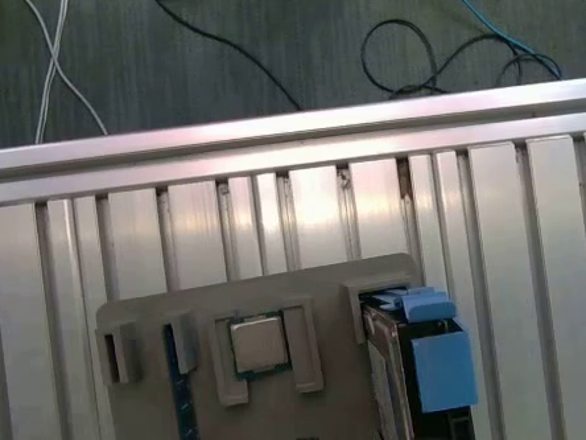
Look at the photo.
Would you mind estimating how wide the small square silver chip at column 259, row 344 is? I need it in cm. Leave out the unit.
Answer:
3.2
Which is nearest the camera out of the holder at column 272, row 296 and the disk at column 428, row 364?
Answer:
disk
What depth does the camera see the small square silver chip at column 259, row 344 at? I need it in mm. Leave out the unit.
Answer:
325
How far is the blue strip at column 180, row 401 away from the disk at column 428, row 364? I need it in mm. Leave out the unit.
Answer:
184
